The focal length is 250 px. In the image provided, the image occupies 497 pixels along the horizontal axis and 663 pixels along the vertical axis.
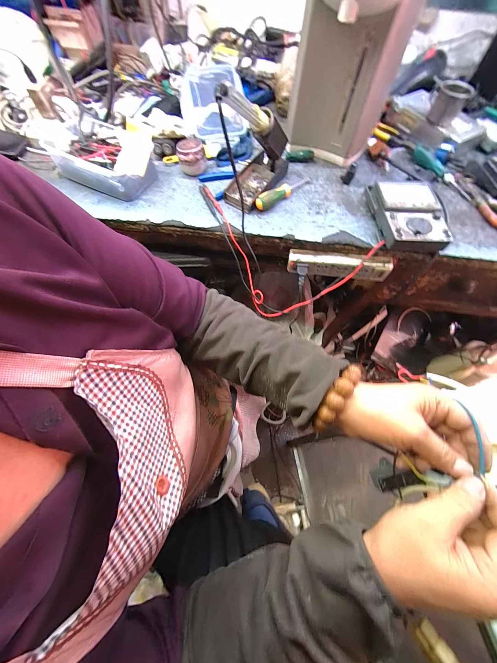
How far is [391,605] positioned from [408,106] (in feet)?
3.225

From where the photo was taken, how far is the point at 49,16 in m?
0.642

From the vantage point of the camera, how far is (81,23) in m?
0.632

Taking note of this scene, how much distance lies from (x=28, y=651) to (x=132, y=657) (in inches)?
5.44

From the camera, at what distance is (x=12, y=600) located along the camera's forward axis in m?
0.146

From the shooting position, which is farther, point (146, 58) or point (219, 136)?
point (146, 58)

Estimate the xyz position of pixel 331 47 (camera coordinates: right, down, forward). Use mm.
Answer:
(142, -489, 427)

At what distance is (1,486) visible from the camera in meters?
0.158

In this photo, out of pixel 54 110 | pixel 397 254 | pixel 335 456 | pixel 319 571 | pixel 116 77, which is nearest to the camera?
pixel 319 571

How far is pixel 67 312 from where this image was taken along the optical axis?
0.581 feet

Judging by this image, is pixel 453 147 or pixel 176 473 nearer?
pixel 176 473

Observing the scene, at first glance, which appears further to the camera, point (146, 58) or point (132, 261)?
point (146, 58)

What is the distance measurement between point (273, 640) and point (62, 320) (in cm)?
33.0

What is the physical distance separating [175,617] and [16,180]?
0.442 m

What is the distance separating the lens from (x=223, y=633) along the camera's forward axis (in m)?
0.241

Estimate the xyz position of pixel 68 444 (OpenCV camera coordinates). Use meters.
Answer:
(-0.130, 0.082, 0.178)

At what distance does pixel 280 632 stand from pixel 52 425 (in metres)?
0.267

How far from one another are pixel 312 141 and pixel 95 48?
64.4 centimetres

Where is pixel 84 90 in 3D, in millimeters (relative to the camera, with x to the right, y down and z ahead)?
(-444, -652, 669)

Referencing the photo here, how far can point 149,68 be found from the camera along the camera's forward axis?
69.8 centimetres

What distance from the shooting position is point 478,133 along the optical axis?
1.987 ft

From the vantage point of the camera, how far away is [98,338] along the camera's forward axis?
198 mm

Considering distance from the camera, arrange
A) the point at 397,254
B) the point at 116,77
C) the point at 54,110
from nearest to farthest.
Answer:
the point at 397,254, the point at 54,110, the point at 116,77
